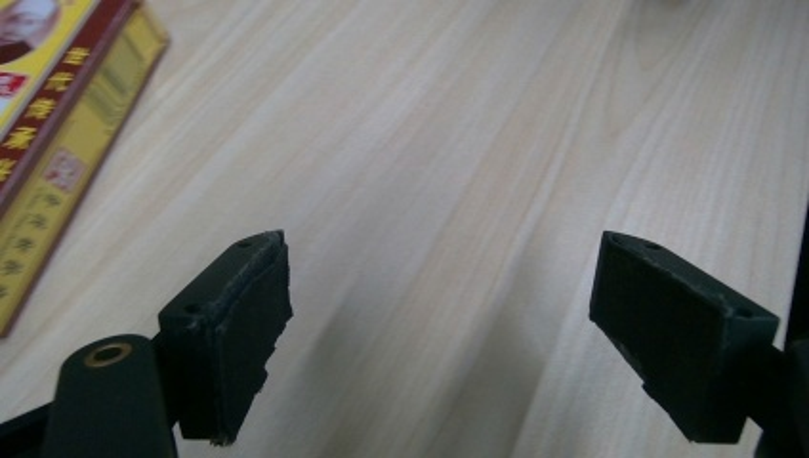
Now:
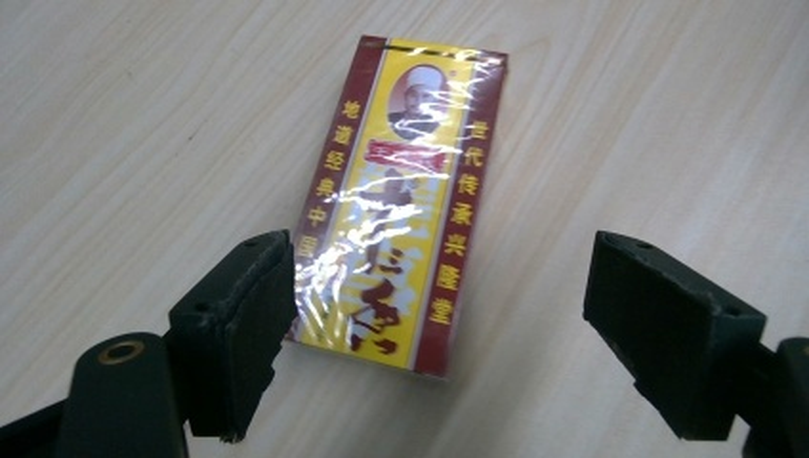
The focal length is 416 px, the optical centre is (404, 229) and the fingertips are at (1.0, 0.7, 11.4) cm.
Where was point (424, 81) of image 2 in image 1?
[33, 9]
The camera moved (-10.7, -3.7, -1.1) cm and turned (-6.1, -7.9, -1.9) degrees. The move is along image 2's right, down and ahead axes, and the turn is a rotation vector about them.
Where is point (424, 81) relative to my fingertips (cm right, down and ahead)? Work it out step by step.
In image 1: (33, 9)
Lens distortion: small
Corrected for the turn = (33, 9) rotated by (6.1, 7.9, 1.9) degrees = (114, -35)
Shift in x = 114 − 424 = -310 px
Pixels from centre = 114 − 404 = -290 px
Depth = (focal length × move right − pixels from centre × move ahead) ÷ shift = (416 × (-10.7) − (-290) × (-1.1)) ÷ (-310) = (-4451.2 − 319) ÷ (-310) = -4770.2 ÷ (-310) = 15.4 cm
Right of the camera = (x − centre x) × depth ÷ focal length = (424 − 404) × 15.4 ÷ 416 = 0.7 cm
Down from the camera = (y − centre y) × depth ÷ focal length = (81 − 229) × 15.4 ÷ 416 = -5.5 cm
From the fingertips = (right, down, depth) − fingertips = (0.7, -5.5, 15.4) − (1.0, 0.7, 11.4) = (-0.3, -6.2, 4.0) cm
Is that point where the fingertips would close? no
